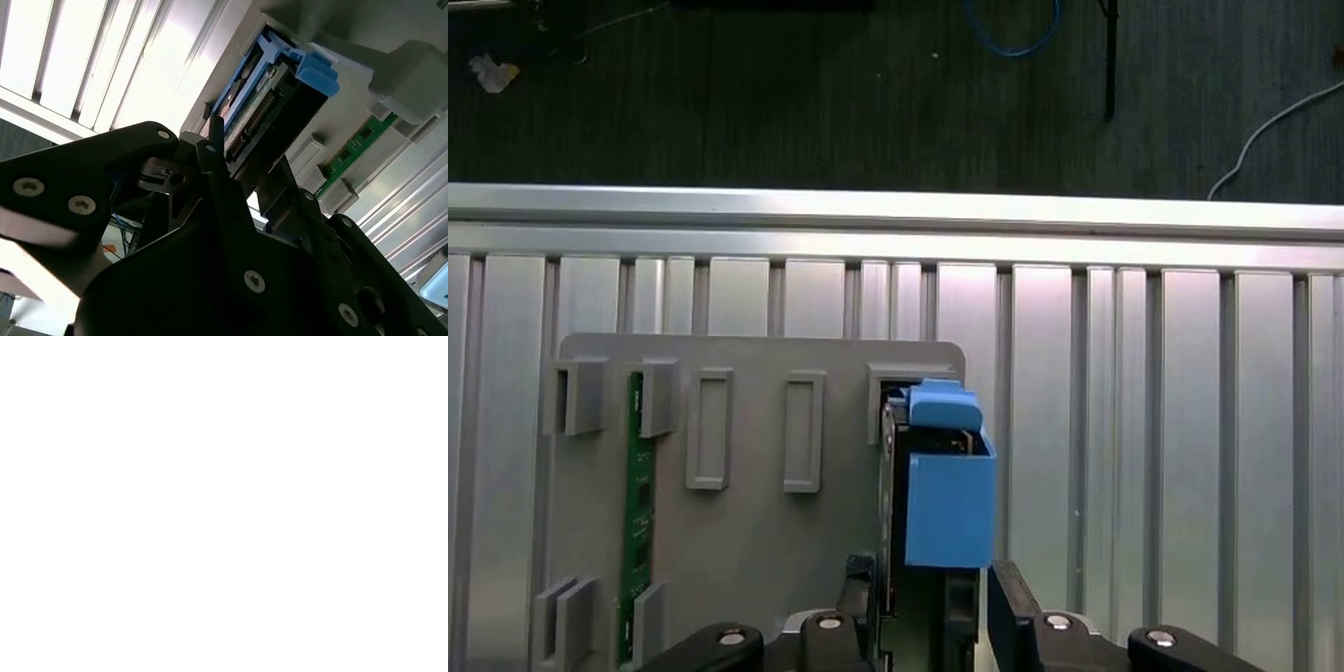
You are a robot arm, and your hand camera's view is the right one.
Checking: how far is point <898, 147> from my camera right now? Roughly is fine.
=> 111cm
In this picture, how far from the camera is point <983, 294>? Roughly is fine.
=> 29cm
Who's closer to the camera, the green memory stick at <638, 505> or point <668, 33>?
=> the green memory stick at <638, 505>
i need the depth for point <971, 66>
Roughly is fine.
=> 112cm
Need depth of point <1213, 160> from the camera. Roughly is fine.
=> 113cm
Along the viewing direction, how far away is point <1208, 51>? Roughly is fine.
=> 114cm
